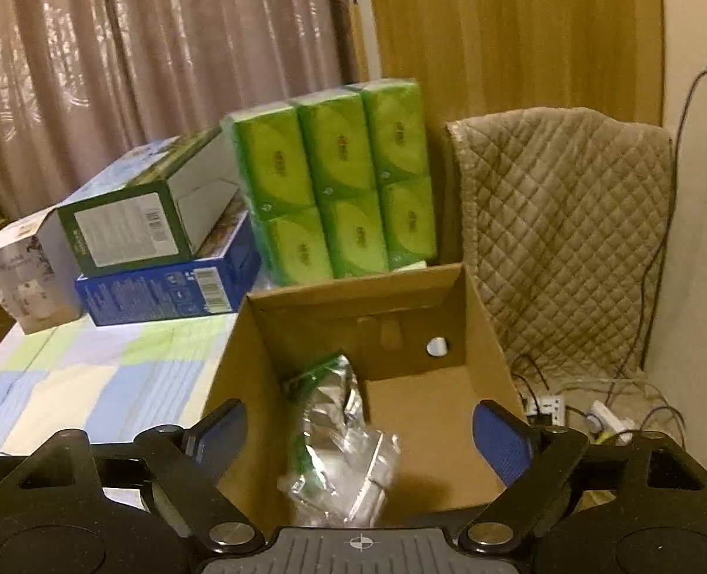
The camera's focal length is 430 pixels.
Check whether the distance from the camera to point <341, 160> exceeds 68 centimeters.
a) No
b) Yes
a) No
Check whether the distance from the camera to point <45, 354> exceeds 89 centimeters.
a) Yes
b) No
b) No
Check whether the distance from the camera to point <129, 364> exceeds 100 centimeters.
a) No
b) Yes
a) No
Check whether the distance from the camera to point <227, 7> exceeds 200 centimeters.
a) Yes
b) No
b) No
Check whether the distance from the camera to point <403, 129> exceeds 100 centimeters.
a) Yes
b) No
b) No
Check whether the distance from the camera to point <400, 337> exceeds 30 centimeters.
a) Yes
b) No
a) Yes
